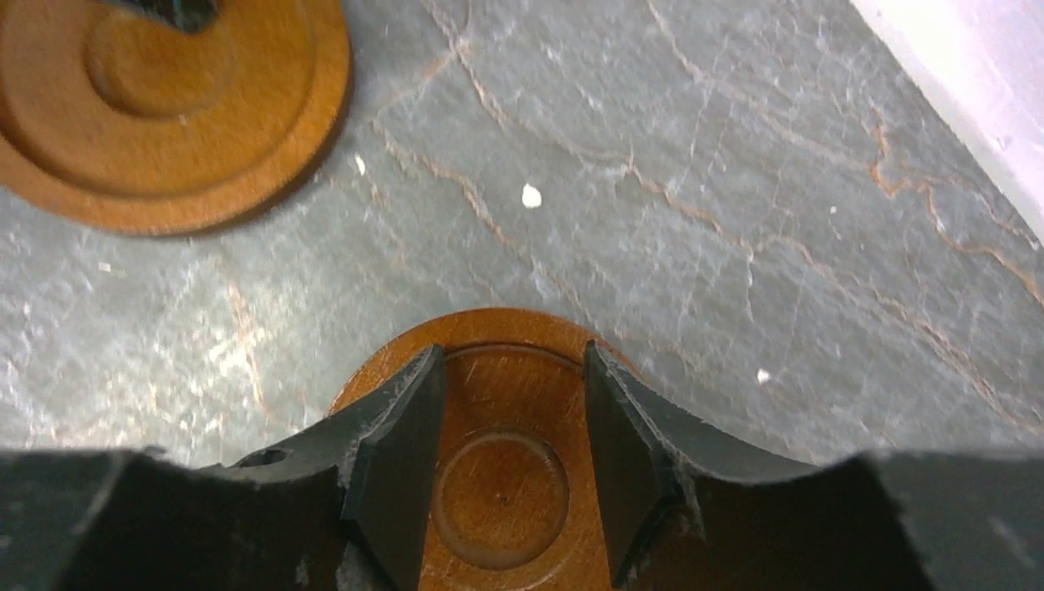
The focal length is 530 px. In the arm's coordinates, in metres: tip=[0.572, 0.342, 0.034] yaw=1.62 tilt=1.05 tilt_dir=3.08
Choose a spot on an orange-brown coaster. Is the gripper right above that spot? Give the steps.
Orange-brown coaster: at (164, 123)
Spot straight below the gripper: (512, 357)
Error right in the picture ≈ -0.102 m
Error up in the picture ≈ 0.068 m
Picture right, in the arm's axes = (cos(yaw), sin(yaw)) = (cos(1.62), sin(1.62)) = (-0.049, 0.999)
Picture up, in the arm's axes = (-sin(yaw), cos(yaw)) = (-0.999, -0.049)
Move = error right × picture right + error up × picture up = -0.102 × (-0.049, 0.999) + 0.068 × (-0.999, -0.049) = (-0.063, -0.105) m
New position = tip + move = (0.572, 0.342) + (-0.063, -0.105) = (0.509, 0.237) m
Length of the move = √((-0.063)² + (-0.105)²) = 0.122 m
Lined up (within 0.02 m)? 0.122 ≥ 0.02, so no
